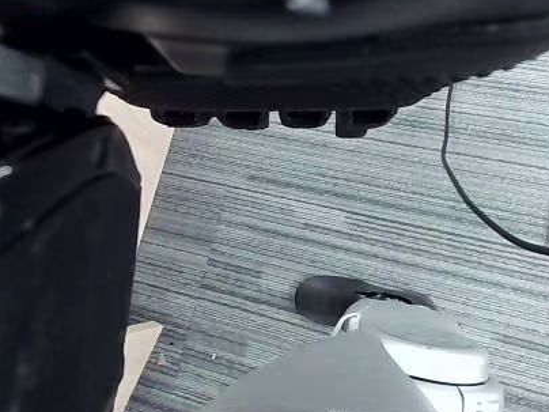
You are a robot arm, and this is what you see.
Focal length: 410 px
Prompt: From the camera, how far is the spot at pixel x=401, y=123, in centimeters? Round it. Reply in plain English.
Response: The distance between the lens and the spot at pixel x=401, y=123 is 61 centimeters.

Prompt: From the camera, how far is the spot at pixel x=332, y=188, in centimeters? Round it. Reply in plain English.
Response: The distance between the lens and the spot at pixel x=332, y=188 is 61 centimeters.

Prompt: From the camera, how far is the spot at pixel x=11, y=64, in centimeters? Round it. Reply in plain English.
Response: The distance between the lens and the spot at pixel x=11, y=64 is 5 centimeters.

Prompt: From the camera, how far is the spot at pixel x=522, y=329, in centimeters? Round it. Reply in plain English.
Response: The distance between the lens and the spot at pixel x=522, y=329 is 55 centimeters.

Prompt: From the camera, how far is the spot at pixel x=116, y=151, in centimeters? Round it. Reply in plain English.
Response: The distance between the lens and the spot at pixel x=116, y=151 is 6 centimeters.

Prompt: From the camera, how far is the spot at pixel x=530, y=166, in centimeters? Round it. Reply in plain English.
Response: The distance between the lens and the spot at pixel x=530, y=166 is 57 centimeters.

